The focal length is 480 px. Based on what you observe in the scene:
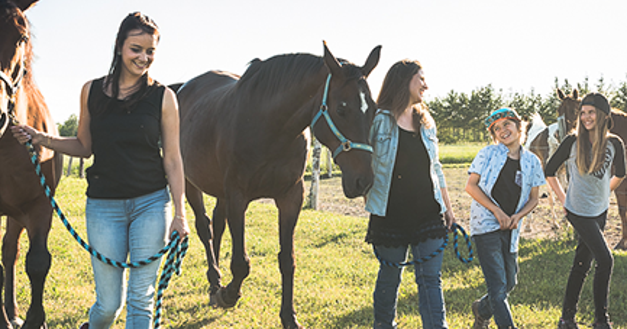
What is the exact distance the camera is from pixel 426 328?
11.0 ft

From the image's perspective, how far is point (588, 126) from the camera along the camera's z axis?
3.94 meters

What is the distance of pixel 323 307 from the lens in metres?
4.60

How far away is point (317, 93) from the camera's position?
3.46 meters

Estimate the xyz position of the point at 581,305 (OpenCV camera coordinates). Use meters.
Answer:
(2.61, 1.37, 4.63)

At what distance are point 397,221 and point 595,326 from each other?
1.91 m

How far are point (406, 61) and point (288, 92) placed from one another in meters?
0.90

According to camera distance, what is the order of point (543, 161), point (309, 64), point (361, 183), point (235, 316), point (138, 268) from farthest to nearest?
point (543, 161), point (235, 316), point (309, 64), point (361, 183), point (138, 268)

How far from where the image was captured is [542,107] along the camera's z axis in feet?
170

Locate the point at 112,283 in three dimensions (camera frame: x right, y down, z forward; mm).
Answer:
(-1094, 647, 2593)

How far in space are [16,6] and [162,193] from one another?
5.12 feet

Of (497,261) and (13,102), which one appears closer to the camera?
(13,102)

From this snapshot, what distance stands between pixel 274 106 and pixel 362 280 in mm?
2746

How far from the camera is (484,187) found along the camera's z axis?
3.74 meters

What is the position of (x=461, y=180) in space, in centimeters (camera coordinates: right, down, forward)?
(581, 63, 1884)

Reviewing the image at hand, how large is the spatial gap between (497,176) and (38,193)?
3350mm

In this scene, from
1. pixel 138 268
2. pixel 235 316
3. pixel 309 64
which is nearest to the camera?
pixel 138 268

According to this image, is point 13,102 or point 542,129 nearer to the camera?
point 13,102

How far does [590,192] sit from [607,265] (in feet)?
1.95

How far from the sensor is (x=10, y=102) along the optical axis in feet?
9.34

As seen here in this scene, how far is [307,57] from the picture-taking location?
146 inches

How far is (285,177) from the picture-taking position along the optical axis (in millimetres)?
3964

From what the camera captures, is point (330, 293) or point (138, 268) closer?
point (138, 268)
